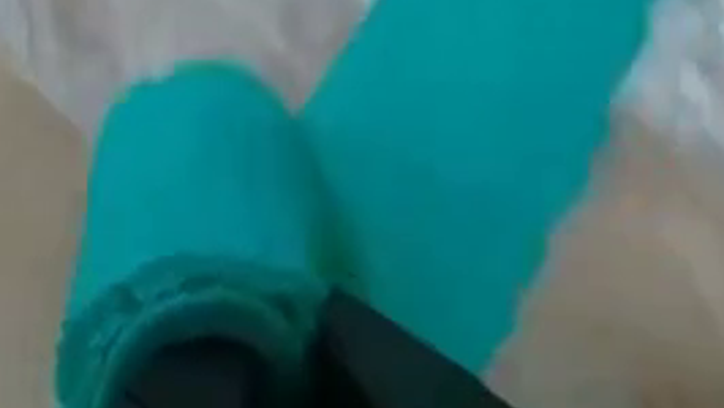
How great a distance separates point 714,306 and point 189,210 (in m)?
0.166

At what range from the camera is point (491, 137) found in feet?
0.484

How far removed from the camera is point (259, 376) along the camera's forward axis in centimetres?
8.4

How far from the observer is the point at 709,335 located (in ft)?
0.707

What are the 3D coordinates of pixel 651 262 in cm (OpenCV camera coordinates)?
(6.8, 1.4, 23.1)

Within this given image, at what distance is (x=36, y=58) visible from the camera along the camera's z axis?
210mm

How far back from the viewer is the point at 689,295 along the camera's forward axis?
0.225 metres

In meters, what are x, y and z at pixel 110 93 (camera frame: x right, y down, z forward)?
(-0.062, -0.027, 0.209)

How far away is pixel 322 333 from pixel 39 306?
8.6cm

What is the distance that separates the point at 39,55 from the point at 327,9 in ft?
0.321

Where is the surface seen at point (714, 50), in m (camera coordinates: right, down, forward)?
(0.119, -0.054, 0.332)

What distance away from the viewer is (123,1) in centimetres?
24.3

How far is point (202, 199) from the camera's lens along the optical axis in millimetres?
96

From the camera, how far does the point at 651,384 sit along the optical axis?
7.76 inches

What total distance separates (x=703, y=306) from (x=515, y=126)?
3.86 inches

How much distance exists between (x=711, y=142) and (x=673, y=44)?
5.1 centimetres

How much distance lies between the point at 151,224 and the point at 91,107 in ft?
0.399

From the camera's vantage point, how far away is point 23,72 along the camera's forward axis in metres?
0.205
